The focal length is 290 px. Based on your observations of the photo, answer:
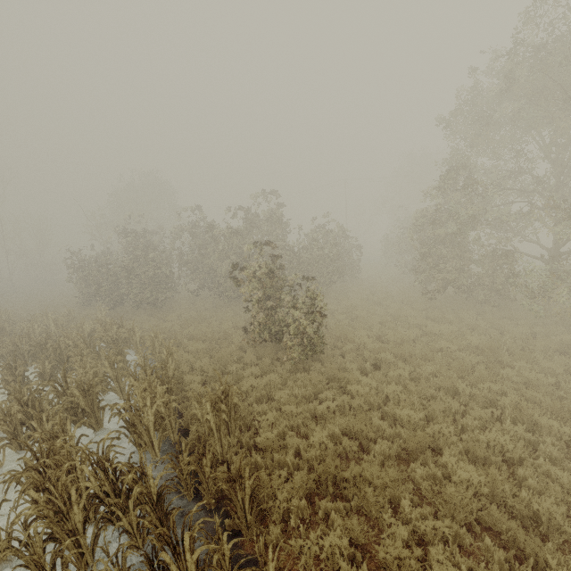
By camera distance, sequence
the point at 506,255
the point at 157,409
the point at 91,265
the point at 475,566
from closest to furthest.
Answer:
the point at 475,566 → the point at 157,409 → the point at 506,255 → the point at 91,265

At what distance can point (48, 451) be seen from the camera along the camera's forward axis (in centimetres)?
521

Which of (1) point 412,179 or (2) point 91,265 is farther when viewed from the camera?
(1) point 412,179

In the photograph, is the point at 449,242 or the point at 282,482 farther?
the point at 449,242

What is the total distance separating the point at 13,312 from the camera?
21.6 meters

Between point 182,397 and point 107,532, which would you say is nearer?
point 107,532

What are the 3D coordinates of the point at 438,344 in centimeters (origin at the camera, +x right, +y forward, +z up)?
(568, 1060, -220)

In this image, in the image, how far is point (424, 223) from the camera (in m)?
16.0

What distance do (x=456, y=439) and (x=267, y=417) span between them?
4.20m

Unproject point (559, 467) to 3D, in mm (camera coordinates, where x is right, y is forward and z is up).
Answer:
(4962, 5164, -3300)

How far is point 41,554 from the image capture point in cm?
450

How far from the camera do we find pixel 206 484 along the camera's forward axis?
5.43 metres

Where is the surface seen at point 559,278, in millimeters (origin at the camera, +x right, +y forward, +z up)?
(11193, 11648, 273)

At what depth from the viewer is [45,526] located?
4.25 metres

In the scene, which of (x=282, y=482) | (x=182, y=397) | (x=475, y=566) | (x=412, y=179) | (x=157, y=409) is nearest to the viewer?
(x=475, y=566)

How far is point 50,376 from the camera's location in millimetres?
11008

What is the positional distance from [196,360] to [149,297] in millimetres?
10721

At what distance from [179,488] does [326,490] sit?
9.21 ft

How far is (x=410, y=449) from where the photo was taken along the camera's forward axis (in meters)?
5.78

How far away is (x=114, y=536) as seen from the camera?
17.1 ft
